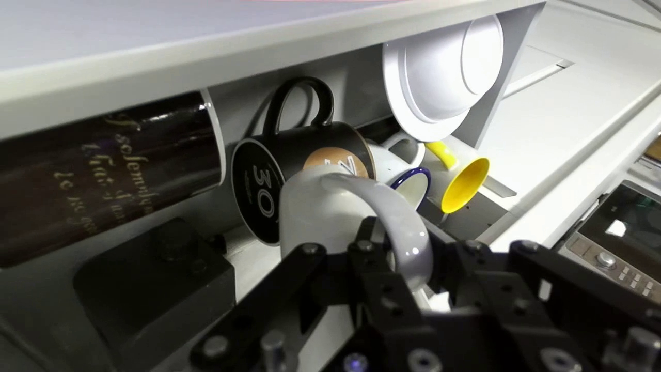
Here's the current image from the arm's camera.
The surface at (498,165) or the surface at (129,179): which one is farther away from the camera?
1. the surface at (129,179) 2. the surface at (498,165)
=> 2
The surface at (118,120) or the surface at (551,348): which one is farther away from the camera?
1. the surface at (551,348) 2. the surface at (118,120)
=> 2
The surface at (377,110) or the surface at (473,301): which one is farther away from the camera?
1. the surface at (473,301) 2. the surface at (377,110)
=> 2
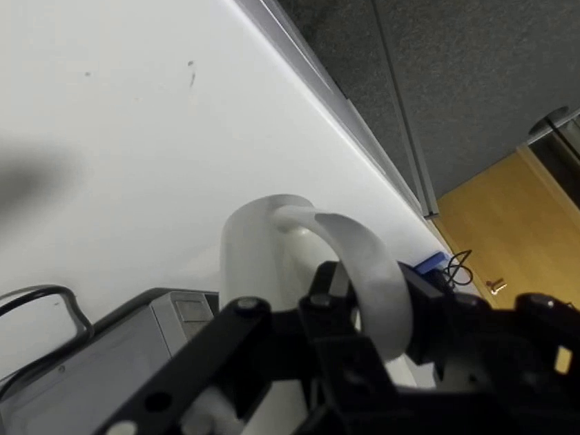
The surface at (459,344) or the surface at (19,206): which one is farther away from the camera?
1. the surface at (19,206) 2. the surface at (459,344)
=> 1
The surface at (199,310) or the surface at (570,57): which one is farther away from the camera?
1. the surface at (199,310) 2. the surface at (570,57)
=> 2
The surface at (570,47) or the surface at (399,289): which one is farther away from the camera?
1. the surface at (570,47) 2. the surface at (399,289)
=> 1
